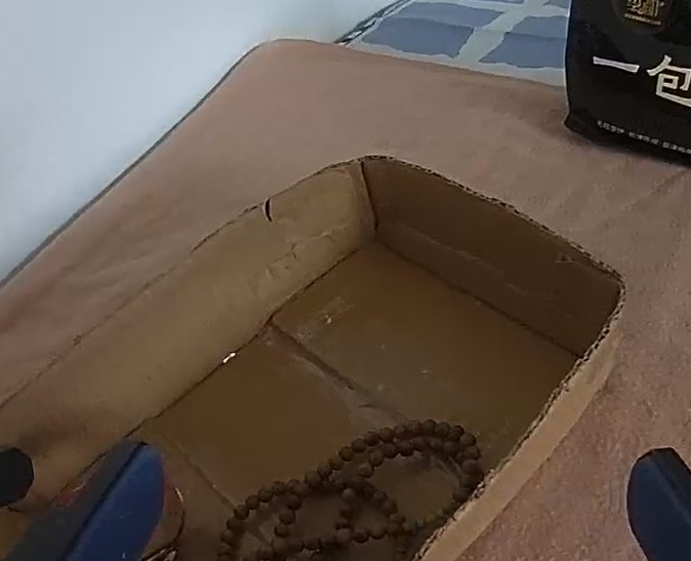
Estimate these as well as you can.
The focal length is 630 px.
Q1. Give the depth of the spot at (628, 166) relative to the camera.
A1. 37.5cm, roughly.

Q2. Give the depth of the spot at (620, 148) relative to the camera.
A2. 38.8cm, roughly.

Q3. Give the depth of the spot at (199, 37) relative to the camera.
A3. 50.4cm, roughly.

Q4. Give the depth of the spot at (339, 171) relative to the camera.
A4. 32.7cm, roughly.

